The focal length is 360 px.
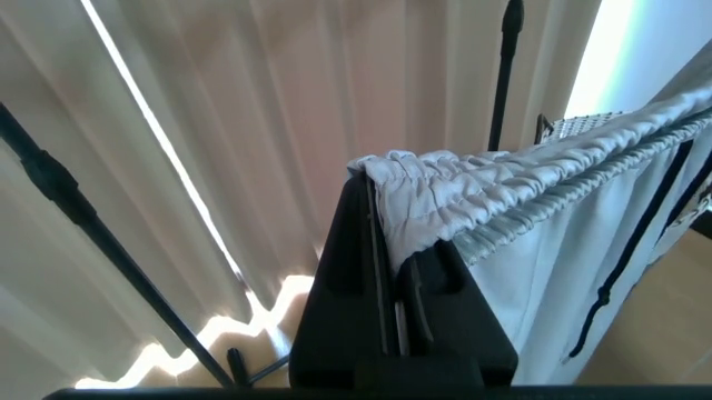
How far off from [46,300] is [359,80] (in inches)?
35.38

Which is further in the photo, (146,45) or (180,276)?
(180,276)

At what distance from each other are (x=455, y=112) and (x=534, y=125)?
1.536 ft

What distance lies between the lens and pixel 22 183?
2.218ft

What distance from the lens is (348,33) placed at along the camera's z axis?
842mm

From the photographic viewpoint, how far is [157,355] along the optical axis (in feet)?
3.577

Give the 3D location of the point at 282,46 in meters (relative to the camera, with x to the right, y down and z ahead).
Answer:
(-0.153, -0.328, 0.777)

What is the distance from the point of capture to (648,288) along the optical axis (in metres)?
1.072

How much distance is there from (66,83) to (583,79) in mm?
1606

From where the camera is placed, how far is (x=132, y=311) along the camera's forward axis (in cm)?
96.3

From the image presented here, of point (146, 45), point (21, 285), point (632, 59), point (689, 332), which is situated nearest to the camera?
point (146, 45)

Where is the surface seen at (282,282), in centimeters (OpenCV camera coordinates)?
(-23.4, 27.4, 119.1)

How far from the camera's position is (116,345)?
1007 millimetres

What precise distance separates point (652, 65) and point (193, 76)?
4.555 feet

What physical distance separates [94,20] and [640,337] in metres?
1.417

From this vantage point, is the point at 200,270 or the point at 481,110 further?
the point at 481,110

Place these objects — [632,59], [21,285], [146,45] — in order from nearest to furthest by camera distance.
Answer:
[146,45] → [21,285] → [632,59]

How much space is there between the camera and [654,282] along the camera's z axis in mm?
1081

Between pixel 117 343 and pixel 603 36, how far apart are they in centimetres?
183.8

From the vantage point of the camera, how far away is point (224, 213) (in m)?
0.931

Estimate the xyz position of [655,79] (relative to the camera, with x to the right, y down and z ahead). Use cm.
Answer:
(99.8, -39.6, 119.9)

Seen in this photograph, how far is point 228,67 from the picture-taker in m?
0.738

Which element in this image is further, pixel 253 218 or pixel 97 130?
pixel 253 218
